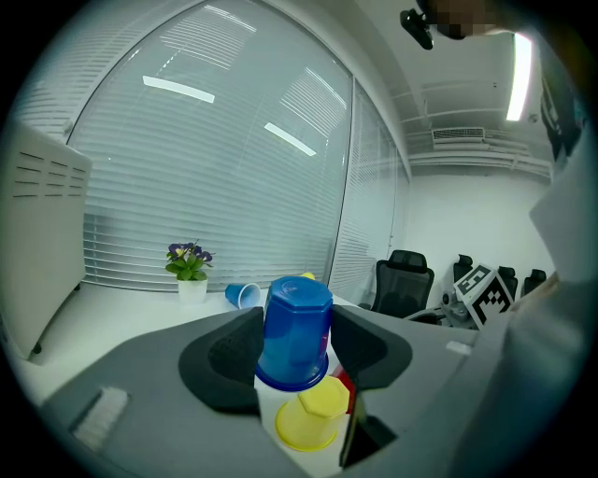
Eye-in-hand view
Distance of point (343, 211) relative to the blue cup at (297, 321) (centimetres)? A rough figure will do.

~70 cm

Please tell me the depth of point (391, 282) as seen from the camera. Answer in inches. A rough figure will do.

~40 in

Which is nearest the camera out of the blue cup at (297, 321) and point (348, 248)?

the blue cup at (297, 321)

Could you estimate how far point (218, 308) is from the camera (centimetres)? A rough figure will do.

~29 cm

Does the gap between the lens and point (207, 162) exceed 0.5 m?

no

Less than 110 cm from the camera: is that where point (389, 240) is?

no

